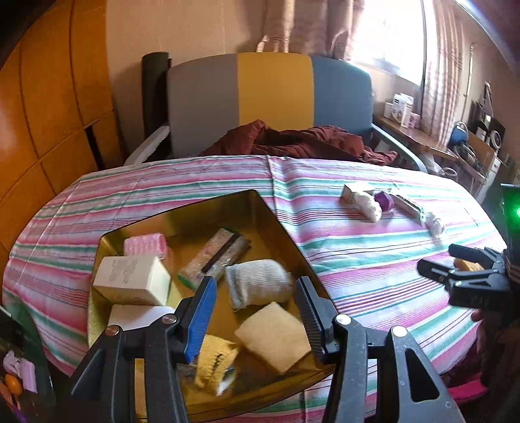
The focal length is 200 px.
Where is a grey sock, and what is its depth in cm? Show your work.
Position in the image: (257, 286)
Edge pixels: (228, 287), (292, 277)
Apparent span = √((292 - 228)² + (287 - 277)²) = 65 px
True span ≈ 7.3 cm
Distance = focal length × true span / apparent span = 200 × 7.3 / 65 = 22.5 cm
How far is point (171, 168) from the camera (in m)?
0.496
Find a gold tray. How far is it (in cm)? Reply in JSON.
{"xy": [271, 236], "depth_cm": 29.7}
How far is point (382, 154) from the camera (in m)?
0.654
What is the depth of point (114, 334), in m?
0.060
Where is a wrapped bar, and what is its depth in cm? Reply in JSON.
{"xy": [214, 257], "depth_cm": 26.4}
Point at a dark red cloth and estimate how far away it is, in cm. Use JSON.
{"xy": [292, 140], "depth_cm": 61.1}
